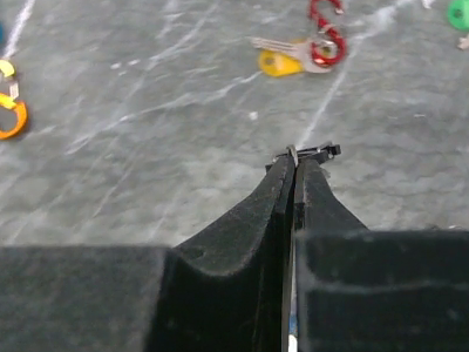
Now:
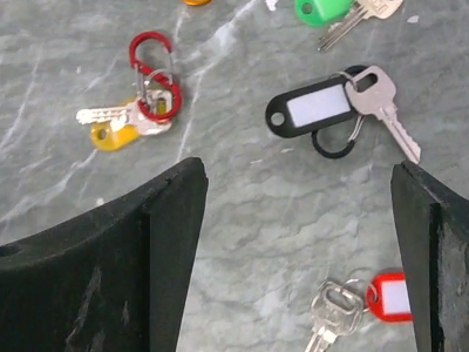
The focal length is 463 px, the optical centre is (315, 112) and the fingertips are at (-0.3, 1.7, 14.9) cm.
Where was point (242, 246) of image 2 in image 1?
[368, 181]
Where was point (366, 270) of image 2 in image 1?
[465, 225]
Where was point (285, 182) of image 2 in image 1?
[412, 139]
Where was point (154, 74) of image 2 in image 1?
[328, 27]
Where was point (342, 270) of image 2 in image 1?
[446, 219]
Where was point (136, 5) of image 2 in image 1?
out of view
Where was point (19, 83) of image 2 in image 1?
[202, 2]
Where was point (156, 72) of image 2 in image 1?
[330, 25]
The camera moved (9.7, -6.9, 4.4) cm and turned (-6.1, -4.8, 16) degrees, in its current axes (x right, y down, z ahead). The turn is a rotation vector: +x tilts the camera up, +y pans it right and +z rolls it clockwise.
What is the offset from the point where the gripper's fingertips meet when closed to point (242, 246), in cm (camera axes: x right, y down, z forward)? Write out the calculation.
Same point in image 1: (368, 181)
Lens distortion: small
Corrected for the turn = (368, 181) rotated by (6.1, 4.8, -16) degrees = (417, 110)
Shift in x = 417 - 242 = 175 px
Pixels from centre = 417 - 315 = 102 px
Depth = (focal length * move right - pixels from centre * move ahead) / shift = (463 * 9.7 - 102 * 4.4) / 175 = (4491.1 - 448.8) / 175 = 4042.3 / 175 = 23.1 cm
Right of the camera = (x - centre x) * depth / focal length = (242 - 315) * 23.1 / 463 = -3.6 cm
Down from the camera = (y - centre y) * depth / focal length = (246 - 112) * 23.1 / 463 = 6.7 cm
From the fingertips = (right, down, depth) - fingertips = (-3.6, 6.7, 23.1) - (-0.3, 1.7, 14.9) = (-3.3, 5.0, 8.2) cm
Would the fingertips close on that exact spot? no
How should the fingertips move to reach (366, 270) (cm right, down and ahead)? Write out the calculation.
Same point in image 1: (465, 225)
Lens distortion: small
Corrected for the turn = (465, 225) rotated by (6.1, 4.8, -16) degrees = (525, 126)
Shift in x = 525 - 366 = 159 px
Pixels from centre = 525 - 315 = 210 px
Depth = (focal length * move right - pixels from centre * move ahead) / shift = (463 * 9.7 - 210 * 4.4) / 159 = (4491.1 - 924) / 159 = 3567.1 / 159 = 22.4 cm
Right of the camera = (x - centre x) * depth / focal length = (366 - 315) * 22.4 / 463 = 2.5 cm
Down from the camera = (y - centre y) * depth / focal length = (270 - 112) * 22.4 / 463 = 7.6 cm
From the fingertips = (right, down, depth) - fingertips = (2.5, 7.6, 22.4) - (-0.3, 1.7, 14.9) = (2.8, 5.9, 7.5) cm
Would the fingertips close on that exact spot? no
